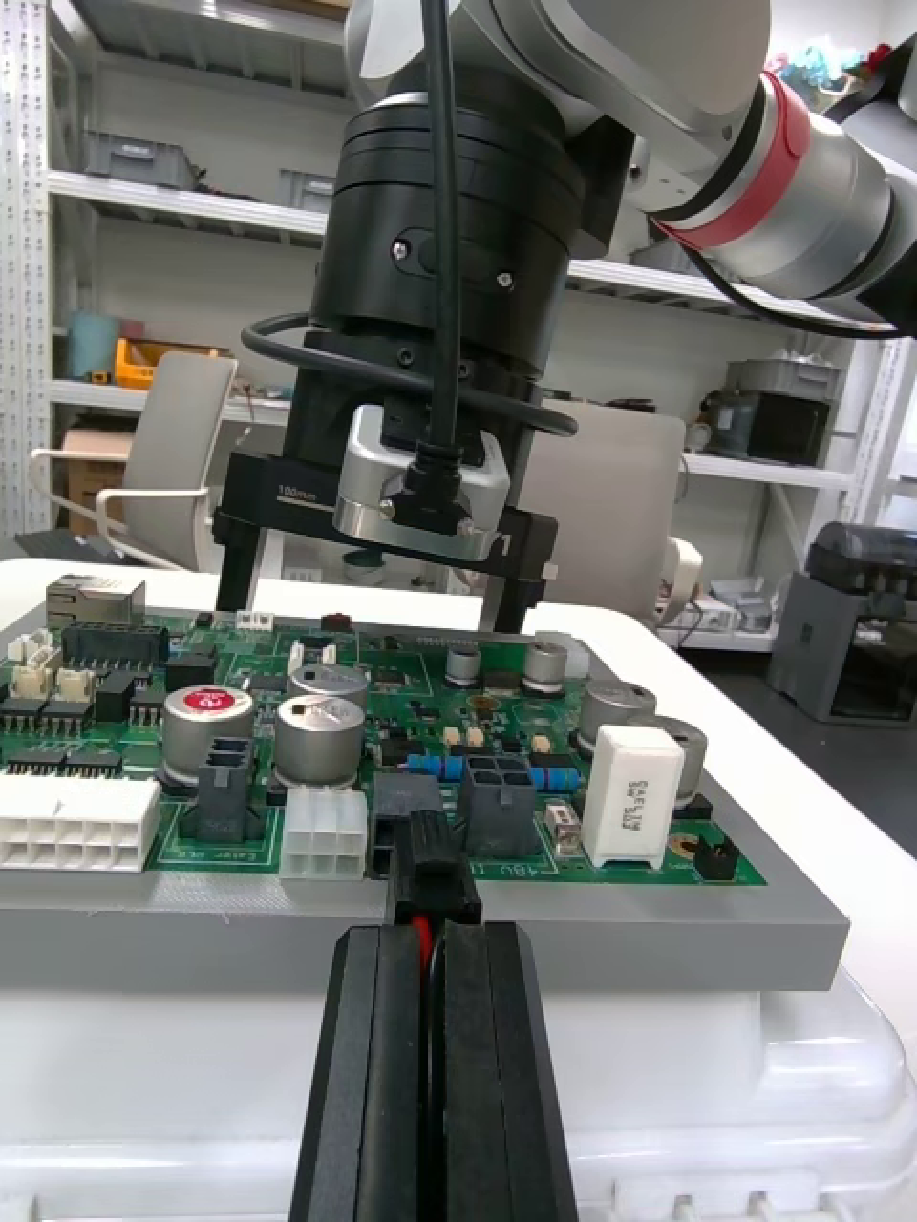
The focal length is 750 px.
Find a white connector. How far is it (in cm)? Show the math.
Location: (323, 831)
Opposite edges: (283, 831), (367, 835)
Span in the image = √((367 - 283)² + (835 - 831)²) = 84 px
Real span ≈ 1.4 cm
Distance = focal length · real span / span in the image = 750 · 1.4 / 84 = 12.5 cm
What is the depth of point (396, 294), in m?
0.233
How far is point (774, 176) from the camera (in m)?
0.279
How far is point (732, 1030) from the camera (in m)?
0.141
